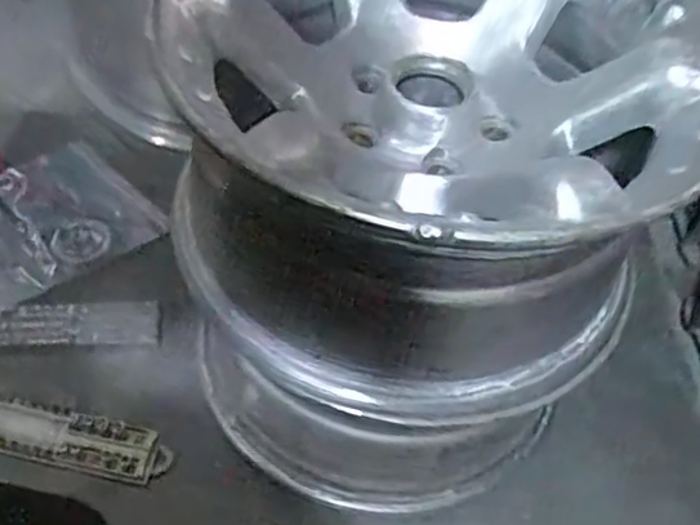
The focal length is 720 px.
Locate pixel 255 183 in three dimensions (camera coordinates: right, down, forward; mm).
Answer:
(-55, -45, 422)

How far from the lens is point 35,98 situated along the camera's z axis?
3.577 feet

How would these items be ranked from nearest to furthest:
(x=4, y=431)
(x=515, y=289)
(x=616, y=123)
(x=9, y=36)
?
(x=515, y=289)
(x=616, y=123)
(x=4, y=431)
(x=9, y=36)

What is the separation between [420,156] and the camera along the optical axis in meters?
0.56

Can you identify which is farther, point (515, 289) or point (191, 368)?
point (191, 368)

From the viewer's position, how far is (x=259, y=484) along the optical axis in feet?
2.25

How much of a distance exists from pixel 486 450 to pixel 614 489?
0.15m

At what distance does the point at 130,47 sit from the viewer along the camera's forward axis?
0.95m

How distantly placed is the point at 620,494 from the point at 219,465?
1.323ft

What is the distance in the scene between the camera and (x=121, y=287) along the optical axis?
78.3 cm

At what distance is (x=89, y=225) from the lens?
2.807ft

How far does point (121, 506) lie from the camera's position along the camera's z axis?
66.1 cm

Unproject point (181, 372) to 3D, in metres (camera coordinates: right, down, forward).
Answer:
(-0.177, 0.115, 0.734)

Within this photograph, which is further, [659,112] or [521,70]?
[521,70]

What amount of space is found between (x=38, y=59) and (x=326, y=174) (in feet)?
2.81

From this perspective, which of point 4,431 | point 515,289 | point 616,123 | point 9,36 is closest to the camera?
point 515,289

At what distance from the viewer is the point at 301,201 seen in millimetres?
406

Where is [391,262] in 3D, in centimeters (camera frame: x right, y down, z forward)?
(2.4, 0.1, 44.5)

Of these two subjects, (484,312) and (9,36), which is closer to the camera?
(484,312)

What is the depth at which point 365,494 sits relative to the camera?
67.2cm

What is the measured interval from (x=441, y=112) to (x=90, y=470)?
1.498 feet

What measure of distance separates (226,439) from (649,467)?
429 millimetres

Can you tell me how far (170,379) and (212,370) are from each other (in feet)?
0.21
